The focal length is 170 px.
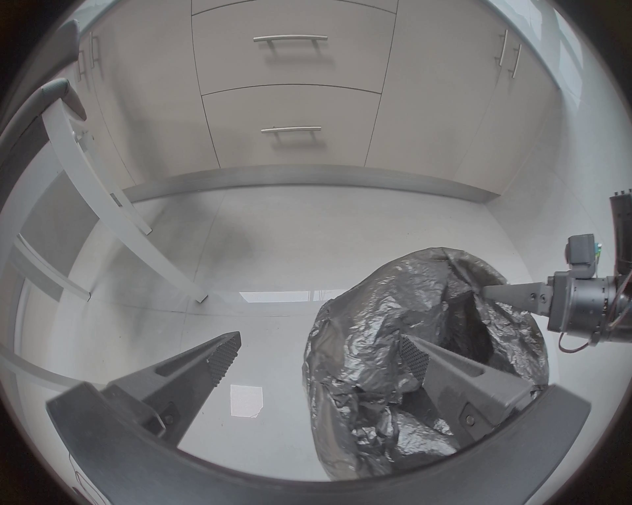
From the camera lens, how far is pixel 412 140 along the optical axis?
432 millimetres

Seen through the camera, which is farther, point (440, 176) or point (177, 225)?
point (440, 176)

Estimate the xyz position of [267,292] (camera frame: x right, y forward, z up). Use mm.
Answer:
(-107, 365, -89)

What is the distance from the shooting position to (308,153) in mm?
466

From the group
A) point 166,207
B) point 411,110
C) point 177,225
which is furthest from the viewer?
point 166,207

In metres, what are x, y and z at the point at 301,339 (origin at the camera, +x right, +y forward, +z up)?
(-0.029, 0.313, -0.170)

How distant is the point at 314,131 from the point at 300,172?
177 mm

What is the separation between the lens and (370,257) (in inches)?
17.39

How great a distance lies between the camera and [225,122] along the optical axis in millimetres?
355

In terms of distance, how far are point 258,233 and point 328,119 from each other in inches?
14.52

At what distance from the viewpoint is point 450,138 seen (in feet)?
1.34

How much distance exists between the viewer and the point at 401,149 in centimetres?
45.8

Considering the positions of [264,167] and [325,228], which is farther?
[264,167]

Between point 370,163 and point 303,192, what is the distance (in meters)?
0.25

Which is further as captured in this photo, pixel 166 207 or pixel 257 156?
pixel 166 207

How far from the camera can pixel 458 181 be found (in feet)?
1.82

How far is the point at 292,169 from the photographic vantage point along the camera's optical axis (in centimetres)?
55.3

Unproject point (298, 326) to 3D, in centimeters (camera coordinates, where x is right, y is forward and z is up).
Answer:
(-3.5, 32.8, -15.0)

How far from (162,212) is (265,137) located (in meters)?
0.48

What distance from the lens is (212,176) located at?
539 millimetres

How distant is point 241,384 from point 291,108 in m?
0.63

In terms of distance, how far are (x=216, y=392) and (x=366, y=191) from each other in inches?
28.88

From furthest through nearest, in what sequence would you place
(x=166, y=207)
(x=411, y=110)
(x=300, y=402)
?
(x=166, y=207) → (x=411, y=110) → (x=300, y=402)
